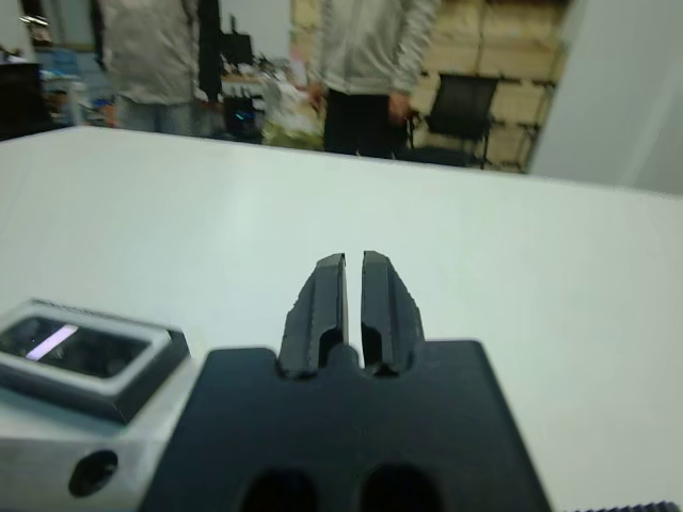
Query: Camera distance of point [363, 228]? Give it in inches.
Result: 13.7 inches.
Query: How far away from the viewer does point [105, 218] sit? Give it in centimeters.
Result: 34.1 centimeters.
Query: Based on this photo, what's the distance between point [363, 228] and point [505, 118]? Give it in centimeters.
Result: 218.0 centimeters.
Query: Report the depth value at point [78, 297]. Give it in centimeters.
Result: 22.5 centimeters.
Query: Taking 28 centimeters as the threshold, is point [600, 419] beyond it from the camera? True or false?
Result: False.
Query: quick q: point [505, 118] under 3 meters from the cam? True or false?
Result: True.
